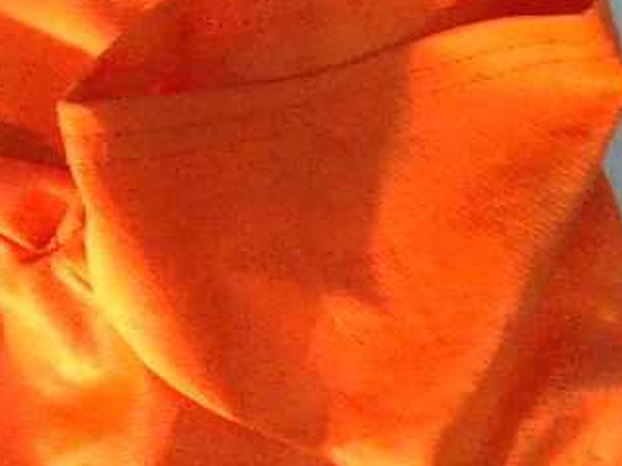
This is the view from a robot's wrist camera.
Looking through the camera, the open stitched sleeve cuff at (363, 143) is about 0.191 meters away.
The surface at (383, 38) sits 0.194 meters from the camera.
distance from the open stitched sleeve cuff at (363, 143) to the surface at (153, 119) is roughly 0.052 meters
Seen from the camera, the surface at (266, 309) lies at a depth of 0.188 meters.
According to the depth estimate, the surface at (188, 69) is 0.187 meters from the camera.
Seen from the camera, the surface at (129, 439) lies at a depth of 0.193 meters.
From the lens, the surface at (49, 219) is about 0.195 meters away.
